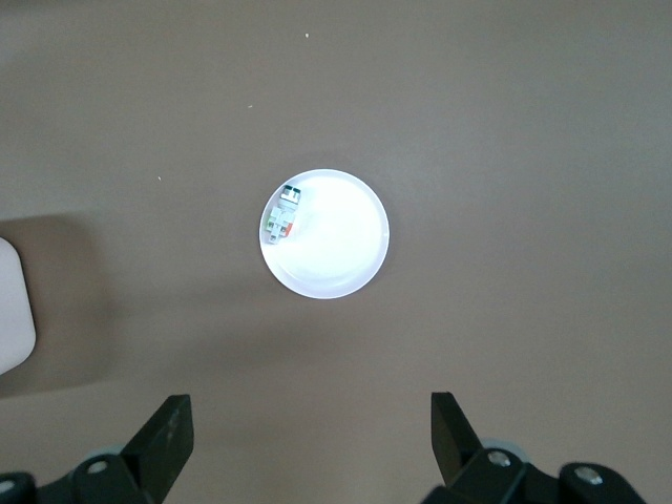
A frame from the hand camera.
So is the pink plate near (348, 272) left of the fingers, or right of them?
(A) left
(B) right
B
Please tell me the depth of the pink plate near (348, 272) as seen from the camera.
(A) 100 centimeters
(B) 60 centimeters
(C) 168 centimeters
B
